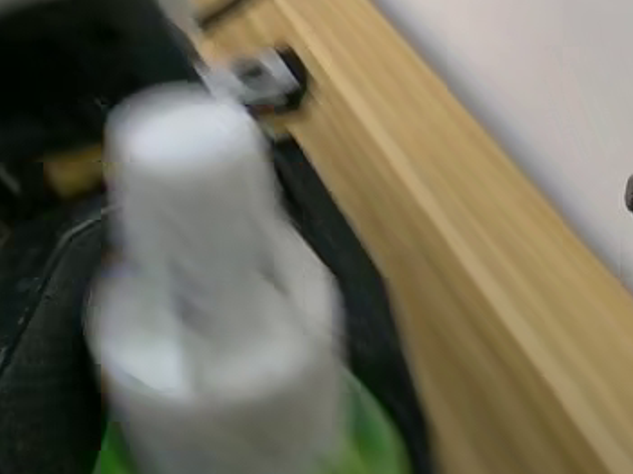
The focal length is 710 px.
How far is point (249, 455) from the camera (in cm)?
7.4
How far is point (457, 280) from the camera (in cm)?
27.1
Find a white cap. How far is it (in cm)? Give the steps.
Location: (213, 314)
Endpoints: (88, 340), (322, 264)
Span in the image = sqrt((322 - 88)^2 + (340 - 264)^2) = 246 px
Real span: about 2.6 cm
Depth = focal length * real span / span in the image = 710 * 2.6 / 246 = 7.5 cm
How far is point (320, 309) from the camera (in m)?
0.074
